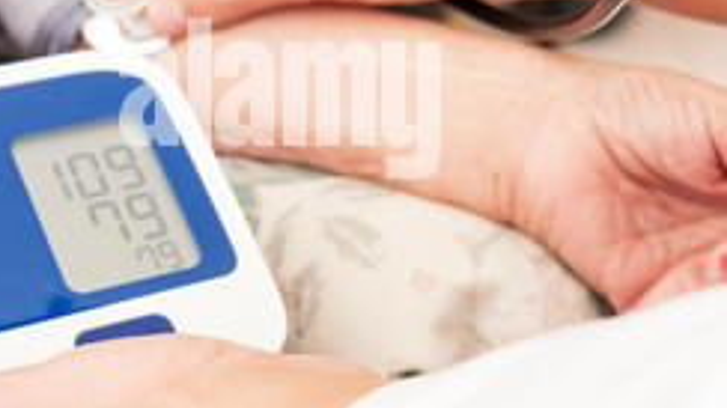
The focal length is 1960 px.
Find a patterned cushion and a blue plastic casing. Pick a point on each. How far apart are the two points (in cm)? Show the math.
Patterned cushion: pixel (397, 272), depth ≈ 64.9 cm
Blue plastic casing: pixel (4, 206), depth ≈ 60.5 cm
Offset across the image ≈ 12.6 cm
Depth offset = 64.9 - 60.5 = 4.4 cm
Total distance = √(offset across the image² + depth offset²) = √(12.6² + 4.4²) = 13.3 cm
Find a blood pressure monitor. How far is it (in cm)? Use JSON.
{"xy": [64, 215], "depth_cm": 61.1}
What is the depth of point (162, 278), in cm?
60.5
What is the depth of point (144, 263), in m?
0.609
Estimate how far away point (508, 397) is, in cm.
47.4
